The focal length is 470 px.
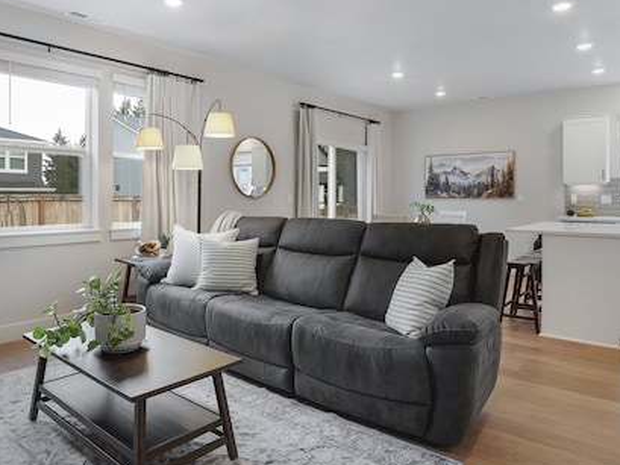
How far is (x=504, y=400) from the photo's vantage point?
292 cm

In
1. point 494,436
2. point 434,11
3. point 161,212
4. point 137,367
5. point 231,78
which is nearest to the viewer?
point 137,367

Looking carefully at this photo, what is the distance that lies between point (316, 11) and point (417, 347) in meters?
2.86

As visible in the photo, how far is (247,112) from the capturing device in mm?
5620

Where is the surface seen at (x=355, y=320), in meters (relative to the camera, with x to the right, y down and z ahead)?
(0.27, 0.52, 2.89)

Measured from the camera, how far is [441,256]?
288 centimetres

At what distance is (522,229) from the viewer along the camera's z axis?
422cm

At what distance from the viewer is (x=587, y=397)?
9.79ft

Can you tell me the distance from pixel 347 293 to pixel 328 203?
4.13 m

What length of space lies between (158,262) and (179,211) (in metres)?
1.02

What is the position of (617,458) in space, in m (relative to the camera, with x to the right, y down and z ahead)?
(1.40, 1.03, 2.32)

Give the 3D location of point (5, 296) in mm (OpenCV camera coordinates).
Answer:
(-2423, 501, 3698)

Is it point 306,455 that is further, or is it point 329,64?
point 329,64

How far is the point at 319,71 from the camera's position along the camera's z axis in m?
5.73

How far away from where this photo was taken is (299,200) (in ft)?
20.8

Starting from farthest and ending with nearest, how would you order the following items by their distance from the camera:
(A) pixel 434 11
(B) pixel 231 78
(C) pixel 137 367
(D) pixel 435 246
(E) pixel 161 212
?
1. (B) pixel 231 78
2. (E) pixel 161 212
3. (A) pixel 434 11
4. (D) pixel 435 246
5. (C) pixel 137 367

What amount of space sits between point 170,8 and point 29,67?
127cm

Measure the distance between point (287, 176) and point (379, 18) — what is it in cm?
263

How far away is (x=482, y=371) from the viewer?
2.36 meters

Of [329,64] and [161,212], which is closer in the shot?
[161,212]

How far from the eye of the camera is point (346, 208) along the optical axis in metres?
7.71

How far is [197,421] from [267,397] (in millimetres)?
745

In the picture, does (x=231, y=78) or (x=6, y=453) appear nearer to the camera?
(x=6, y=453)
